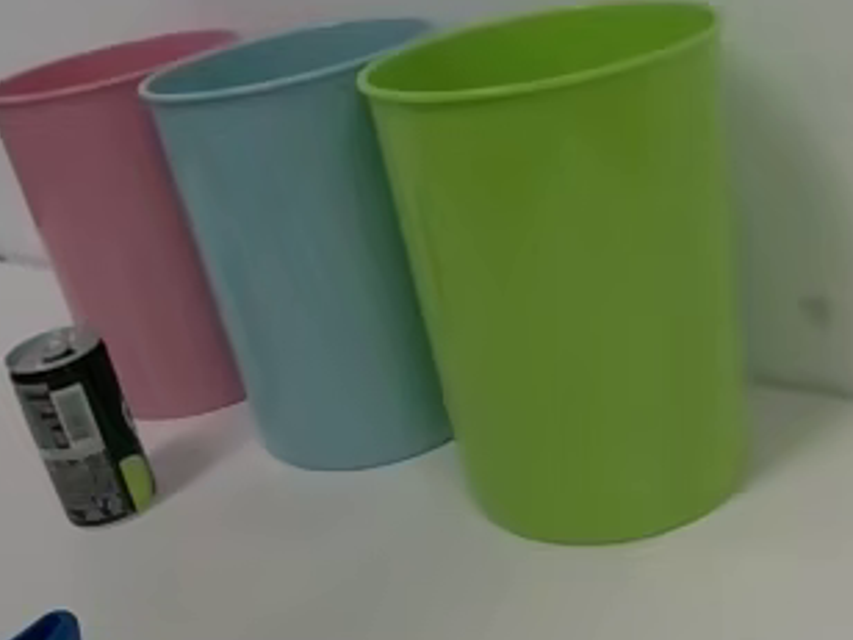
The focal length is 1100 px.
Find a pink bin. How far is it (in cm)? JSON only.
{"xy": [114, 220], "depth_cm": 66.6}
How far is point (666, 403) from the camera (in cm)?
48.8
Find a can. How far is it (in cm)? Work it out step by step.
Position in the image: (78, 428)
Endpoints: (47, 334), (118, 523)
Span in the image = √((118 - 47)² + (523 - 334)²) = 202 px
Physical span ≈ 11.3 cm
Depth = focal length · physical span / span in the image = 1100 · 11.3 / 202 = 61.5 cm
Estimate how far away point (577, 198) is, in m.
0.44
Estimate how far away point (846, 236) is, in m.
0.55
